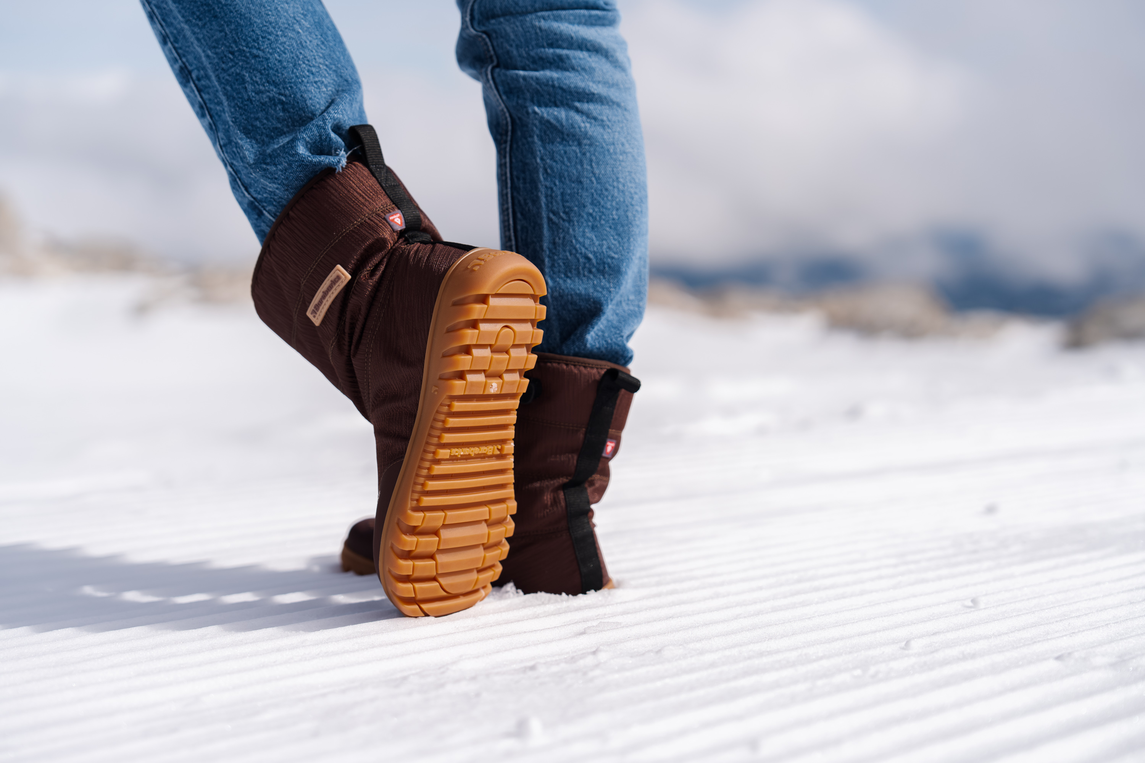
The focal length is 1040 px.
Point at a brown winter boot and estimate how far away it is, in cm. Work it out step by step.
Position in the image: (410, 369)
Endpoints: (352, 128), (479, 598)
Apparent size = √((479 − 352)² + (598 − 128)²) = 487 px
Actual size ≈ 32.5 cm
Distance = focal length × actual size ÷ apparent size = 1040 × 32.5 ÷ 487 = 69.4 cm
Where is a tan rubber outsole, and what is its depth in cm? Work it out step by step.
Position in the image: (462, 438)
Endpoints: (427, 613), (503, 253)
Apparent size = √((503 − 427)² + (613 − 253)²) = 368 px
Actual size ≈ 23.8 cm
Distance = focal length × actual size ÷ apparent size = 1040 × 23.8 ÷ 368 = 67.3 cm
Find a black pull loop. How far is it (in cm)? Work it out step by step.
Position in the image: (587, 471)
Endpoints: (581, 590), (610, 369)
Apparent size = √((610 − 581)² + (590 − 369)²) = 223 px
Actual size ≈ 16.4 cm
Distance = focal length × actual size ÷ apparent size = 1040 × 16.4 ÷ 223 = 76.5 cm
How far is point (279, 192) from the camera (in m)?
0.711
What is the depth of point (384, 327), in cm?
70.8
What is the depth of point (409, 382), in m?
0.697
